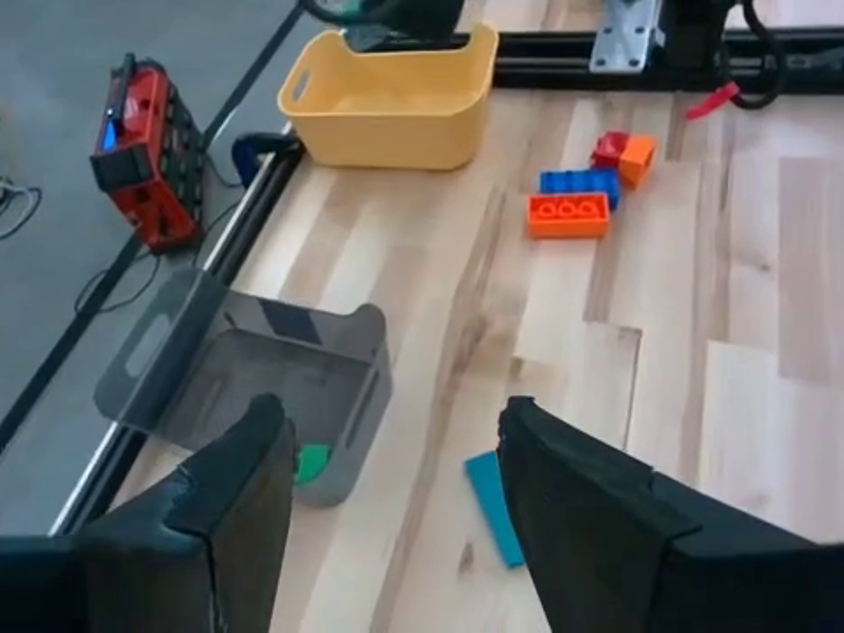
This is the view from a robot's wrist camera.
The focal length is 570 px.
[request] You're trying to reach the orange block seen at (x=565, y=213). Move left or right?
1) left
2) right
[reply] 2
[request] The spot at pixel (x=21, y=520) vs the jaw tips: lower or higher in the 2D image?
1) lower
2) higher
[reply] 1
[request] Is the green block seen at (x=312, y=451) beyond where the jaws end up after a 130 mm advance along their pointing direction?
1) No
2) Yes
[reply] 2
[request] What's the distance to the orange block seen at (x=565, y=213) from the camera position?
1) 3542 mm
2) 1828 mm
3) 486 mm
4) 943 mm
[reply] 3
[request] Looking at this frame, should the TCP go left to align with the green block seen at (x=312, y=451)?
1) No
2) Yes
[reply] 2
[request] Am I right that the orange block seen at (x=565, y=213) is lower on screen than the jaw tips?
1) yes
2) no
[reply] 2
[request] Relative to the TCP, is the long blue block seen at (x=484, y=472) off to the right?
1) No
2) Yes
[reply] 2
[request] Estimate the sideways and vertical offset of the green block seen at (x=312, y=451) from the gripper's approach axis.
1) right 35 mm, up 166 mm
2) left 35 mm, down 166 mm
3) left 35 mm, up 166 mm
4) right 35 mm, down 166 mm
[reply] 2
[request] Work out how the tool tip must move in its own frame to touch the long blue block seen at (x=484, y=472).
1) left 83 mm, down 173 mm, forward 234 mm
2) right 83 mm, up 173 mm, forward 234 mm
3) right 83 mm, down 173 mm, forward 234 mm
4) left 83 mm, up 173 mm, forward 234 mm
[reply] 3
